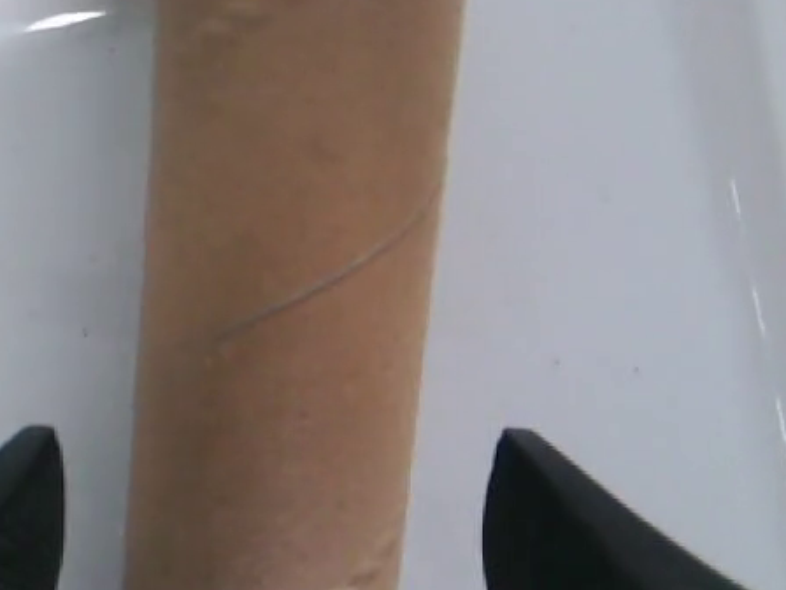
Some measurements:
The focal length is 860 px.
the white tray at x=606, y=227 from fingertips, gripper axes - right: 66 mm, up: 17 mm, forward: 64 mm
